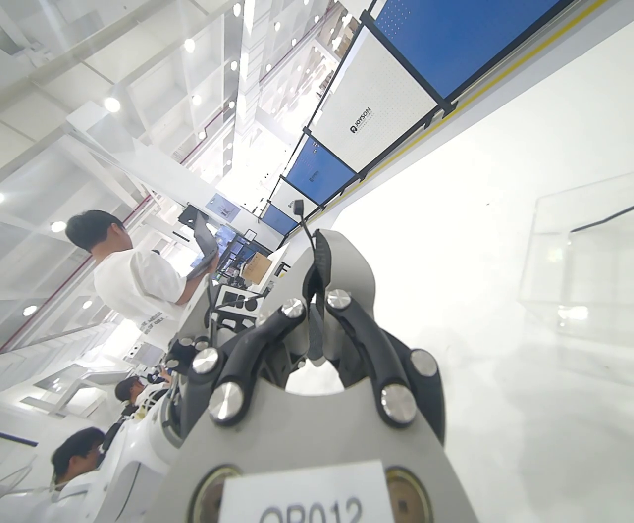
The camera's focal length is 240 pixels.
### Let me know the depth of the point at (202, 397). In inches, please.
Approximately 2.6 inches.

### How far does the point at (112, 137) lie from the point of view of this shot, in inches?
Approximately 139.3 inches.

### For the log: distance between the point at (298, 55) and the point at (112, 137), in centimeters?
Approximately 423.9 centimeters.

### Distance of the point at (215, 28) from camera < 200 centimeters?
No.

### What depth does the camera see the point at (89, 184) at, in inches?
Approximately 151.4 inches.

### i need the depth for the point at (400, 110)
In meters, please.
Approximately 2.248 meters.

